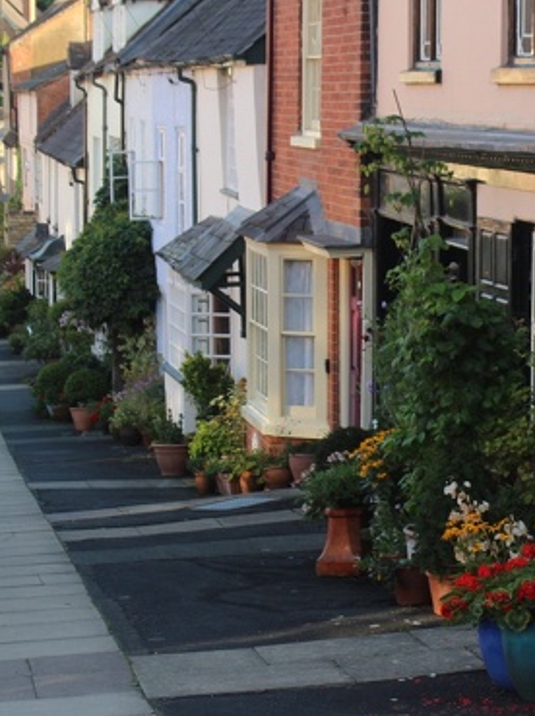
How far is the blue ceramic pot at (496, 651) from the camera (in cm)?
939.8
